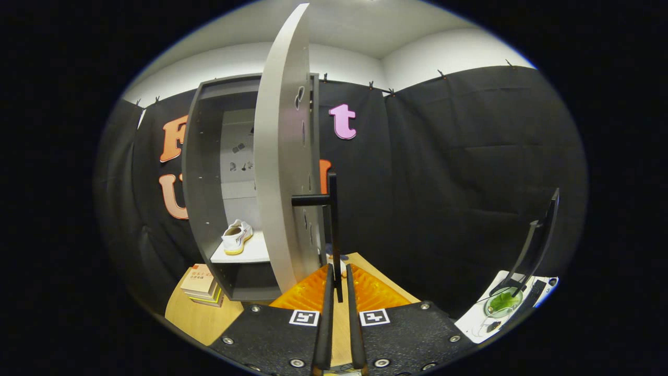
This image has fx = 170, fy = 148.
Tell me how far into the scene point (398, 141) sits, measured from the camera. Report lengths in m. 1.143 m
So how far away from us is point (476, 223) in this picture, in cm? 71.5 cm
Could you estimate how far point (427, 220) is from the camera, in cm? 101.7 cm
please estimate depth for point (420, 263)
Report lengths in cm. 105.0 cm
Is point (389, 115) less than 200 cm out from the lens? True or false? true
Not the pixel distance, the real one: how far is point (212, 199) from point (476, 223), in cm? 125.1 cm
